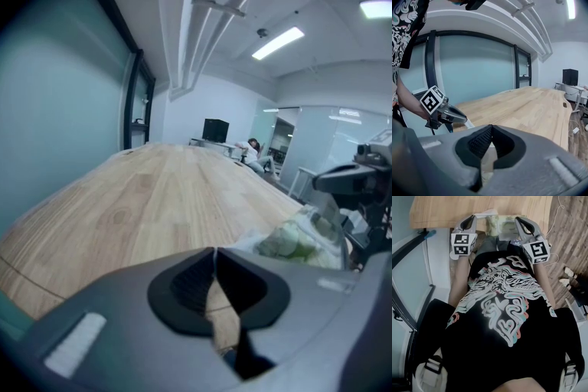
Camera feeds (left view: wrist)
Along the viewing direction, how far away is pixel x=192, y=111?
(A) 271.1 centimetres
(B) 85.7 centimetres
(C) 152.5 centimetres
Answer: A
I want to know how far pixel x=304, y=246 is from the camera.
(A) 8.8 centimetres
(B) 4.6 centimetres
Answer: A
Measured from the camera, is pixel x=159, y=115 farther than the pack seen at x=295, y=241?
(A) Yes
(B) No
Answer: A
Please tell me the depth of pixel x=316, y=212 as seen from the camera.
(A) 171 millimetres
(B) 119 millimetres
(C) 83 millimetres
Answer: B
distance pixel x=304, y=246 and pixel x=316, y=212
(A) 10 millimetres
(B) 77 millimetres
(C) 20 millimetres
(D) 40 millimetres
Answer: B
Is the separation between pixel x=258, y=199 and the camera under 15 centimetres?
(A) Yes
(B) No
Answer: B
